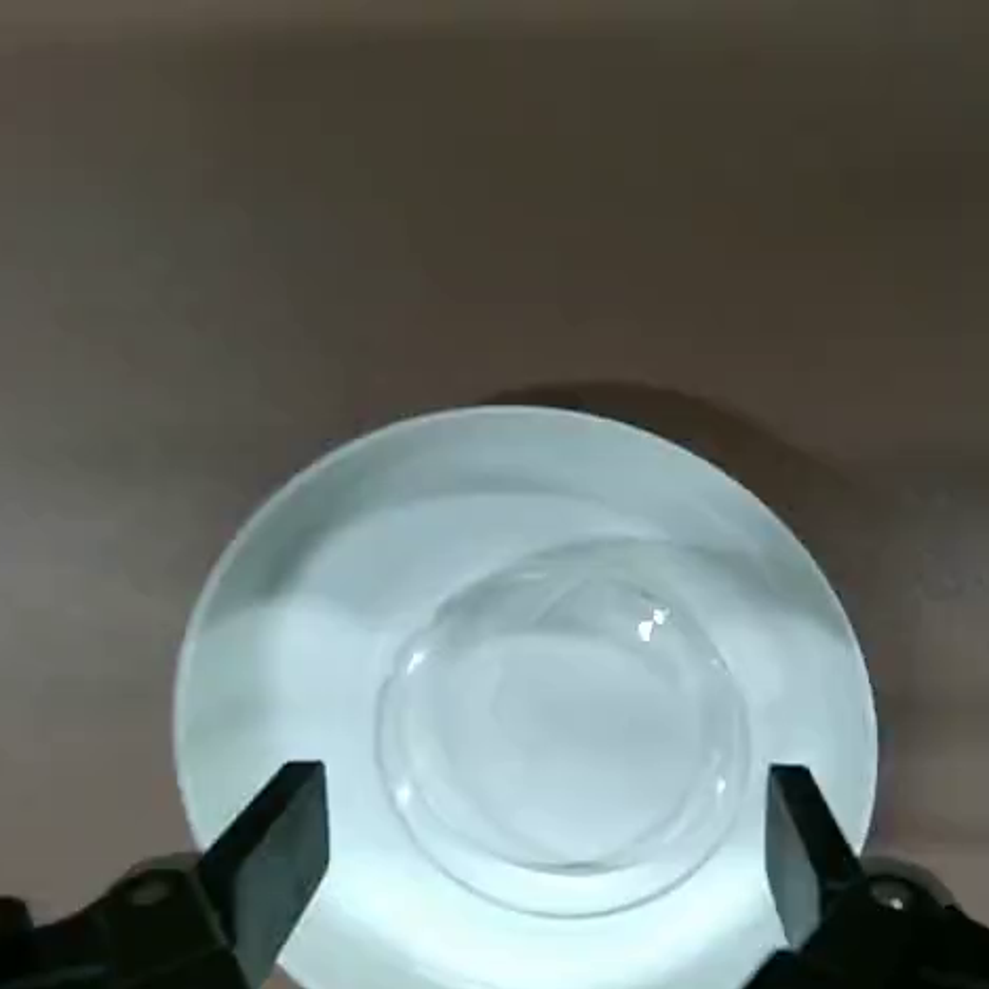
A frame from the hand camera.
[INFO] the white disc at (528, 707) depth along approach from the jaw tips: 73 mm.
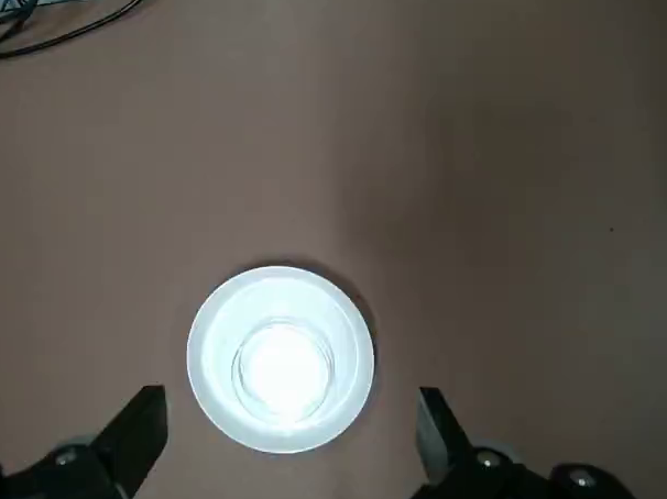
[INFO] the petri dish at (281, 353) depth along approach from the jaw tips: 267 mm.
